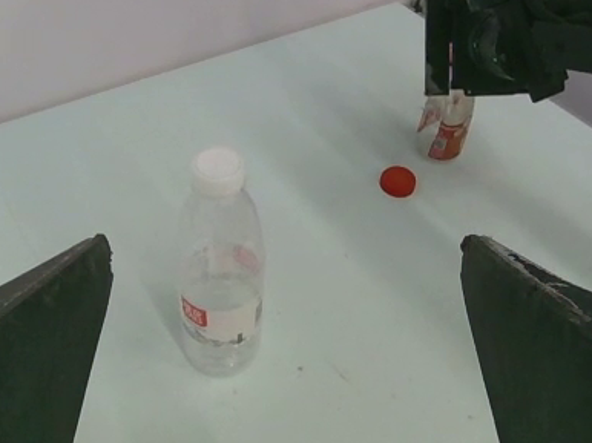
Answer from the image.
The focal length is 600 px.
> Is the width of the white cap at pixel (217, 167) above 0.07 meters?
Nope
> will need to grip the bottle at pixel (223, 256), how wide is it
About 0.059 meters
